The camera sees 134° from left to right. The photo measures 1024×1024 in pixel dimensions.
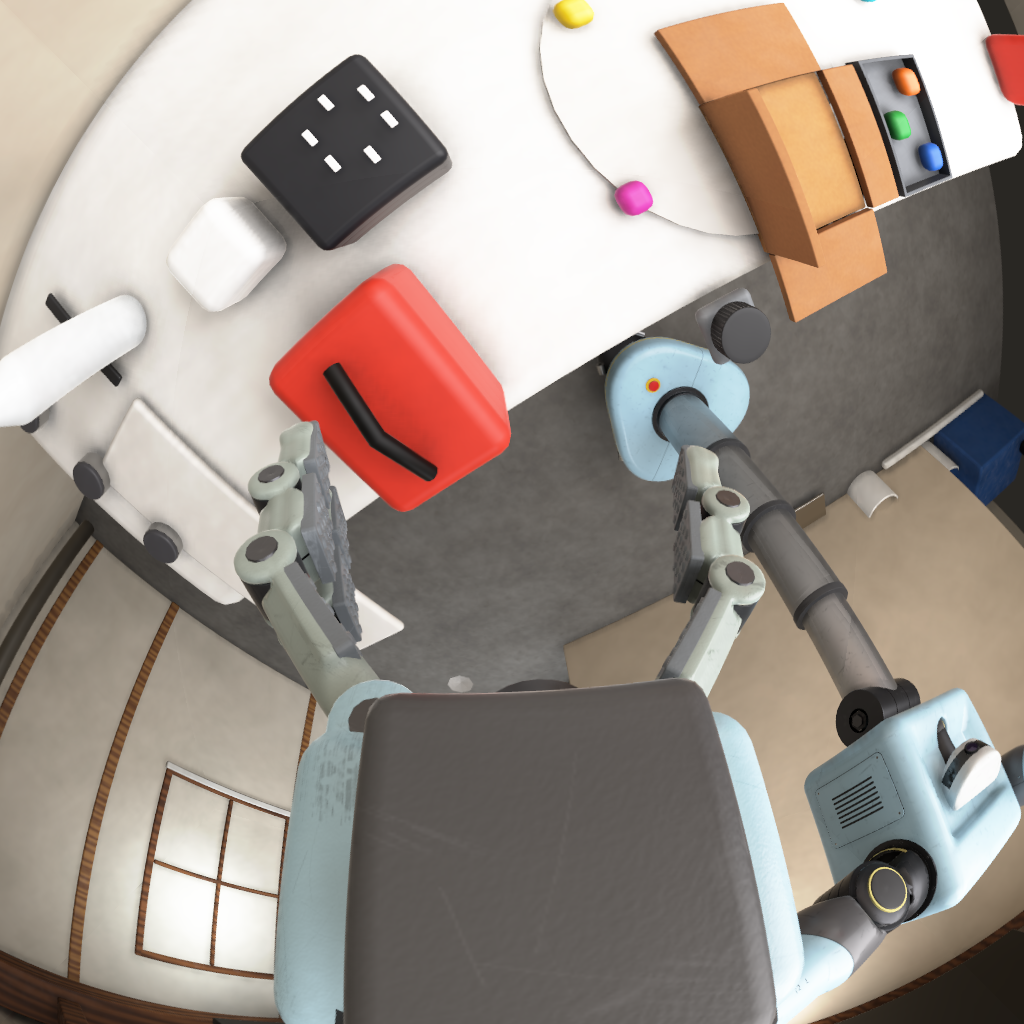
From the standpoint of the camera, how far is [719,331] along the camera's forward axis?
0.401m

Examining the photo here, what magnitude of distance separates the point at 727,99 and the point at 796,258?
0.566ft

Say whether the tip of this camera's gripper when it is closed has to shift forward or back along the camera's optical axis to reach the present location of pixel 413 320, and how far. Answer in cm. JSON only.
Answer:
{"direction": "forward", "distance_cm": 15.9}

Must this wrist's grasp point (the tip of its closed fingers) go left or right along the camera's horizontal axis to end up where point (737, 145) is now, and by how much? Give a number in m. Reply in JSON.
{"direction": "right", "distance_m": 0.216}

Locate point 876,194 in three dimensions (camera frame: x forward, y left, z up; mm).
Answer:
(294, -435, 379)

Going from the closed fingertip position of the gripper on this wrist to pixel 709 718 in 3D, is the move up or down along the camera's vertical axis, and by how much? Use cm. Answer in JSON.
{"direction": "down", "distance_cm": 3.2}

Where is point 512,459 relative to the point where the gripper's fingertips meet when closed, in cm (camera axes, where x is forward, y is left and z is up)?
(150.2, -0.4, 18.3)

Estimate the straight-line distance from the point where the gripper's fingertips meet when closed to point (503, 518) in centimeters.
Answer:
167.9

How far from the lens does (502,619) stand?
2250 mm

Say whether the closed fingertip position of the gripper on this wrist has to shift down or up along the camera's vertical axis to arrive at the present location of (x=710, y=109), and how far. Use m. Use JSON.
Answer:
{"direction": "up", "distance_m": 0.368}

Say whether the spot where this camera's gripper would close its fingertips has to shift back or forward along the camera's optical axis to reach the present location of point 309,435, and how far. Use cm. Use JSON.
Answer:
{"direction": "back", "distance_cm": 2.4}

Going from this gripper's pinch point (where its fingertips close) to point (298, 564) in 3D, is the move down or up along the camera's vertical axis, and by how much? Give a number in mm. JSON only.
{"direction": "down", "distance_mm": 25}

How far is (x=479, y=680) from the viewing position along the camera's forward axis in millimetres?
2638

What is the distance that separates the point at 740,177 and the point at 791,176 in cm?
8.2

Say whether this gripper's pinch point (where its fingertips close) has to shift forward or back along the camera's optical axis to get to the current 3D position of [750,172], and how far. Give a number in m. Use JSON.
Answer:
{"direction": "forward", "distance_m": 0.145}

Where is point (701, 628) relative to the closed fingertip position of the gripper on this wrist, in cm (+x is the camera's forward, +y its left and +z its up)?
(-6.1, -4.2, -3.9)

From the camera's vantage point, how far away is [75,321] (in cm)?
25.4

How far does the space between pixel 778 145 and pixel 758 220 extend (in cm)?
11.7

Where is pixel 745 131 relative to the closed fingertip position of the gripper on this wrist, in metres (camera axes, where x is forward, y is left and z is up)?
(0.102, -0.210, 0.325)

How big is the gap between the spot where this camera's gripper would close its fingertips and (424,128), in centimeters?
29.4
